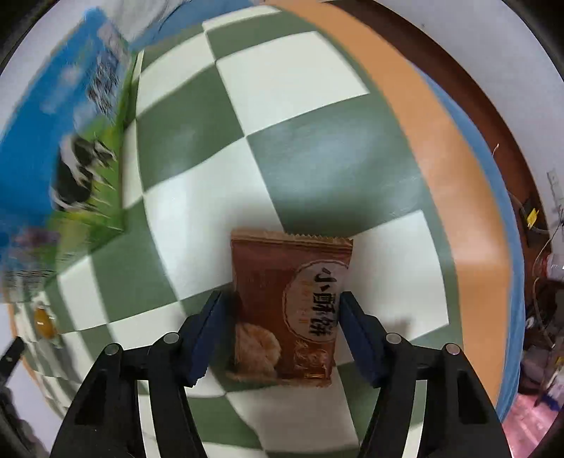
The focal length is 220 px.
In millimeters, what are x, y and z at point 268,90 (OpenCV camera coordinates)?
(-6, -88, 109)

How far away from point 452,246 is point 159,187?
0.582 ft

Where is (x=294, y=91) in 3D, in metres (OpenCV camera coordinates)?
(0.009, -0.086, 0.106)

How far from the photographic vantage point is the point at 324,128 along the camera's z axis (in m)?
0.105

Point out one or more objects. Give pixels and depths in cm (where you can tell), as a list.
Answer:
- box (53,123)
- brown pastry packet (288,302): 9.9 cm
- amber snack (43,321)

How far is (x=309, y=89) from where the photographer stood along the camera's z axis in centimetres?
10.5

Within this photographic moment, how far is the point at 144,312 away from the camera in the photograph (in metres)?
0.120

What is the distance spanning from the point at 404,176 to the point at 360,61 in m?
0.083

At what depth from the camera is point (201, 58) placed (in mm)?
119

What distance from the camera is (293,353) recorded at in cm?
10.1

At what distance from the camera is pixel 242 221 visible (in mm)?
113

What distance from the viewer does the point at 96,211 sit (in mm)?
95

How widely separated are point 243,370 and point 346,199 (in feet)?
0.353

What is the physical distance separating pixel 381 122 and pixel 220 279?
12.5cm

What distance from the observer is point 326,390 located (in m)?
0.103
